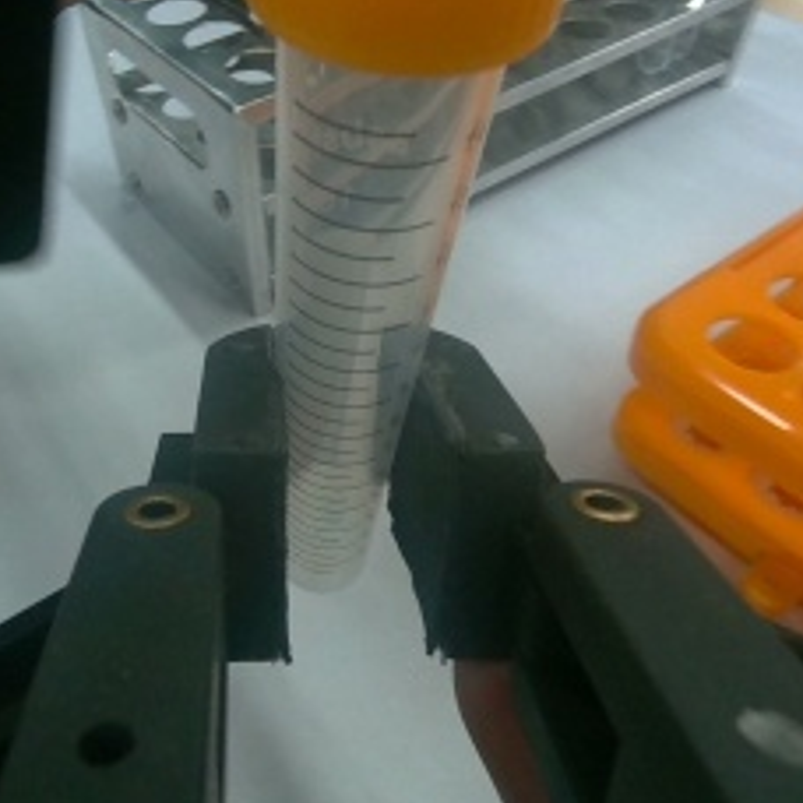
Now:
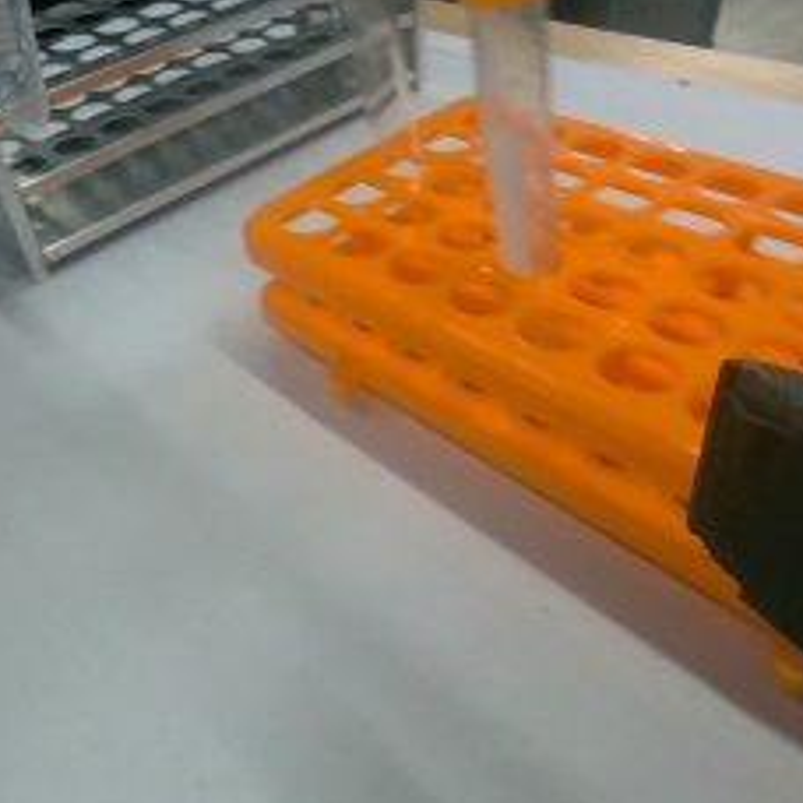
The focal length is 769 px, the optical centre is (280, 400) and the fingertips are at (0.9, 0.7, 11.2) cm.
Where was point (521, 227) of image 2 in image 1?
out of view
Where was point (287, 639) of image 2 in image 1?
out of view
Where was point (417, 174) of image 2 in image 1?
out of view
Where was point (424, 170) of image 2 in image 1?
out of view
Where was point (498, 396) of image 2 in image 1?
out of view
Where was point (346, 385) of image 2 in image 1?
[777, 600]
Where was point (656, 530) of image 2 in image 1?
out of view
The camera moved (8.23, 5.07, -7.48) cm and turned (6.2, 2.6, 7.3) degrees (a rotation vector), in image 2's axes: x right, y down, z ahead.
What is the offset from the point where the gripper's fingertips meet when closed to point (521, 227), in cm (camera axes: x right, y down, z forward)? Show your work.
Match in image 1: out of view, so can't triangulate
Depth ~ 20.0 cm
Right of the camera = (x - centre x) * depth / focal length = (521 - 280) * 20.0 / 769 = 6.3 cm
Down from the camera = (y - centre y) * depth / focal length = (227 - 400) * 20.0 / 769 = -4.5 cm
Offset = (right, down, depth) - fingertips = (6.3, -4.5, 20.0) - (0.9, 0.7, 11.2) = (5.4, -5.2, 8.8) cm
Between the fingers? no
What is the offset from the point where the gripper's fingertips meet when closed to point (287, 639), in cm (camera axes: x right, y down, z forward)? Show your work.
Match in image 1: out of view, so can't triangulate
Depth ~ 19.2 cm
Right of the camera = (x - centre x) * depth / focal length = (287 - 280) * 19.2 / 769 = 0.2 cm
Down from the camera = (y - centre y) * depth / focal length = (639 - 400) * 19.2 / 769 = 6.0 cm
Offset = (right, down, depth) - fingertips = (0.2, 6.0, 19.2) - (0.9, 0.7, 11.2) = (-0.7, 5.3, 8.0) cm
Between the fingers? no
